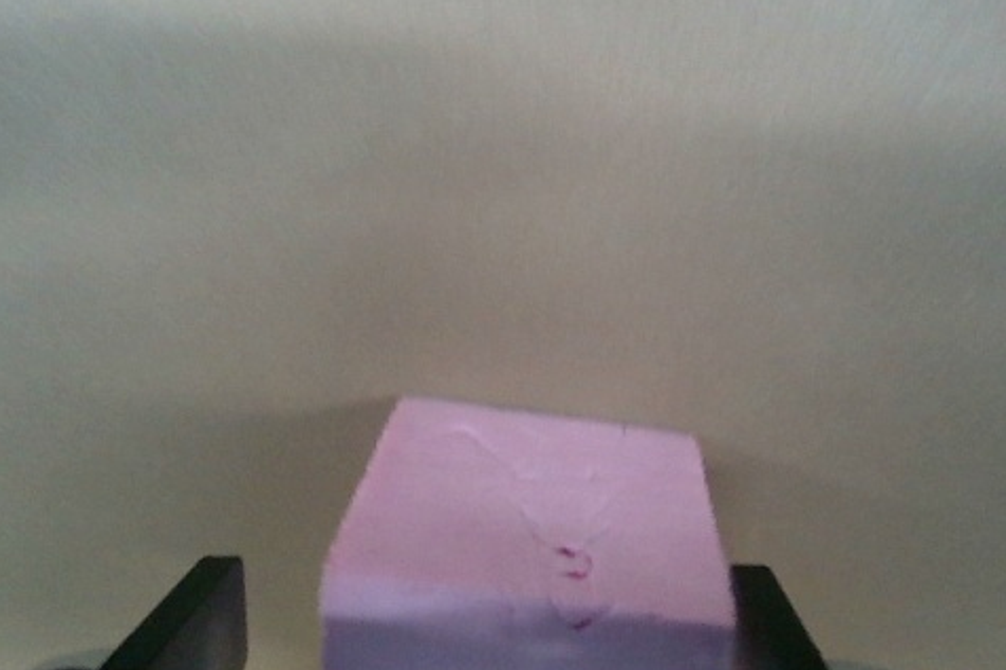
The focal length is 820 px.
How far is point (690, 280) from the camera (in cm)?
16.1
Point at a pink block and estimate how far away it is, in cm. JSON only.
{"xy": [529, 609], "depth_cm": 12.0}
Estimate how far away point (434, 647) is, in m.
0.12
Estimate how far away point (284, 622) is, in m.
0.20
